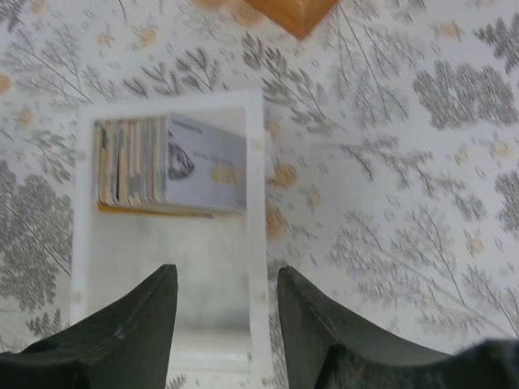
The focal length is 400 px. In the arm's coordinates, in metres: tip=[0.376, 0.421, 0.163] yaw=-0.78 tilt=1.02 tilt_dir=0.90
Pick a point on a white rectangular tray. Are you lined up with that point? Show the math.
White rectangular tray: pixel (259, 230)
Where the gripper would land, going straight down: (253, 274)
Gap right in the picture ≈ 0.004 m
Gap up in the picture ≈ 0.026 m
Picture right, in the arm's axes = (cos(yaw), sin(yaw)) = (cos(-0.78), sin(-0.78)) = (0.711, -0.703)
Picture up, in the arm's axes = (-sin(yaw), cos(yaw)) = (0.703, 0.711)
Move = gap right × picture right + gap up × picture up = 0.004 × (0.711, -0.703) + 0.026 × (0.703, 0.711) = (0.021, 0.016) m
New position = tip + move = (0.376, 0.421) + (0.021, 0.016) = (0.397, 0.437) m
Distance to move = √(0.021² + 0.016²) = 0.026 m
Lined up (within 0.02 m)? 0.026 ≥ 0.02, so no
